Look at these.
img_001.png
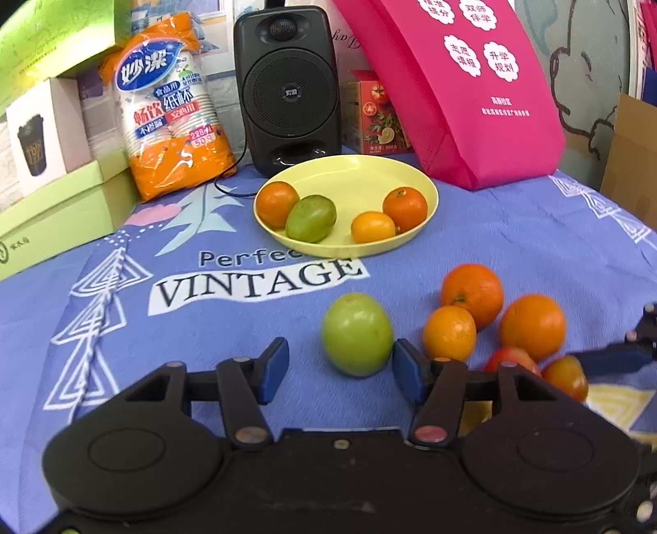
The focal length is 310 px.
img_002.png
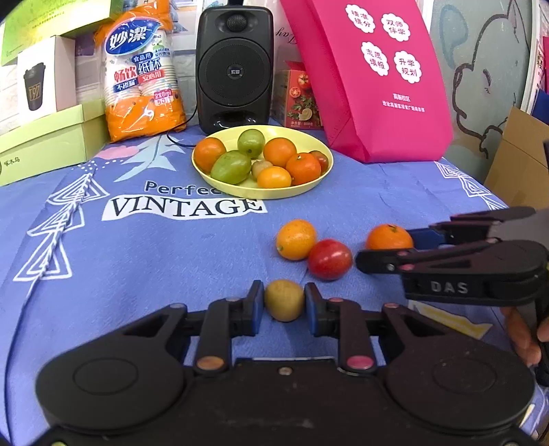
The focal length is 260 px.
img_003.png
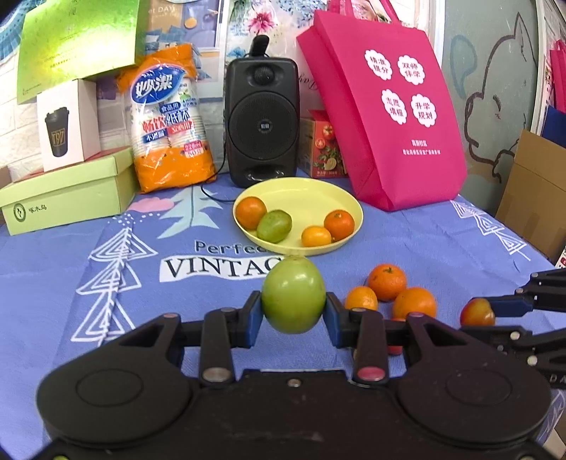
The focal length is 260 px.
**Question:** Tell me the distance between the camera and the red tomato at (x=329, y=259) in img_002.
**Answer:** 175 millimetres

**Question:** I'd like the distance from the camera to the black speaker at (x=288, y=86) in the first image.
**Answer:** 319 millimetres

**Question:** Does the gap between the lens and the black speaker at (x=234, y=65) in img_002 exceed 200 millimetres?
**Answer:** yes

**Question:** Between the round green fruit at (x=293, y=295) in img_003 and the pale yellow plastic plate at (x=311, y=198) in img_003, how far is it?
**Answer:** 315 millimetres

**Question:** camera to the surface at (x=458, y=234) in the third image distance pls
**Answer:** 375 millimetres

